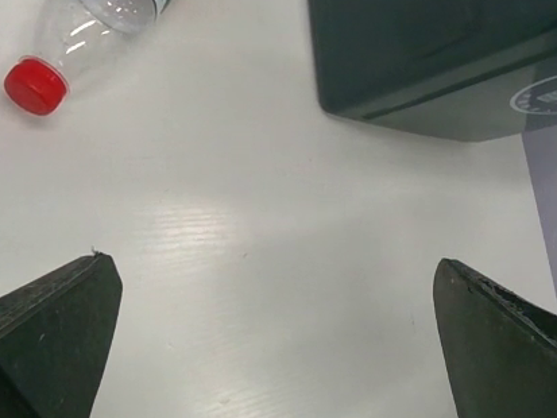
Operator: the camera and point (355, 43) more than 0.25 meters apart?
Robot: yep
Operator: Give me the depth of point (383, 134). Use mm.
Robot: 596
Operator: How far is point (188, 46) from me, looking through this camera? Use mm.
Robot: 463
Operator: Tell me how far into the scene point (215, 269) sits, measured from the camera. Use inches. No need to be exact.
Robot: 17
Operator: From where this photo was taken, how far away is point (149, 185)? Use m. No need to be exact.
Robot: 0.42
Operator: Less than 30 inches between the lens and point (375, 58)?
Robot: yep
